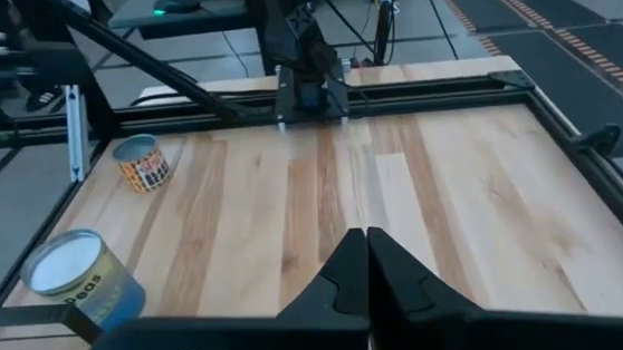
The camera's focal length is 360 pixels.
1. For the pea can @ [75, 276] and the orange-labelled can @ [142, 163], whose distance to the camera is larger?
orange-labelled can
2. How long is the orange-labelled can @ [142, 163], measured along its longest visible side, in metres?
0.083
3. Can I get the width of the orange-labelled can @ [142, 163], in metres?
0.057
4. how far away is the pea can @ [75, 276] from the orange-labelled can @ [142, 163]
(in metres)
0.225
